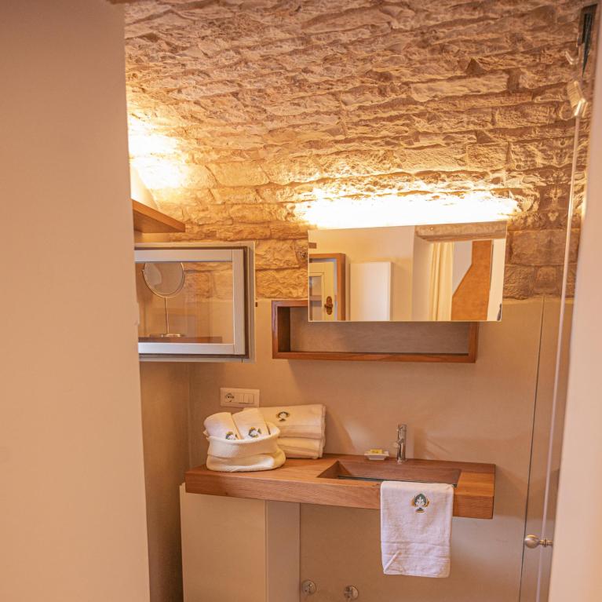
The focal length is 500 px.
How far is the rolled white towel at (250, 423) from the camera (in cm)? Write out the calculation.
Edge pixels: (245, 408), (257, 438)
Actual span ≈ 14.3 cm
Apparent span = √((257 - 245)² + (438 - 408)²) = 32 px
Depth = focal length × actual span / apparent span = 500 × 14.3 / 32 = 223.4 cm
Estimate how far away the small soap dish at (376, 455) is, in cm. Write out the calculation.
Edge pixels: (364, 454), (389, 455)
Actual span ≈ 11.7 cm
Apparent span = √((389 - 364)² + (455 - 454)²) = 25 px
Depth = focal length × actual span / apparent span = 500 × 11.7 / 25 = 234.0 cm
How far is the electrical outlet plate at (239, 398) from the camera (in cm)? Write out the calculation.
Edge pixels: (220, 397), (259, 399)
Actual span ≈ 21.0 cm
Apparent span = √((259 - 220)² + (399 - 397)²) = 39 px
Depth = focal length × actual span / apparent span = 500 × 21.0 / 39 = 269.2 cm
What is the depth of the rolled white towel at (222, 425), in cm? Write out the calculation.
Edge pixels: (203, 426), (235, 426)
Actual span ≈ 14.4 cm
Apparent span = 235 - 203 = 32 px
Depth = focal length × actual span / apparent span = 500 × 14.4 / 32 = 225.0 cm
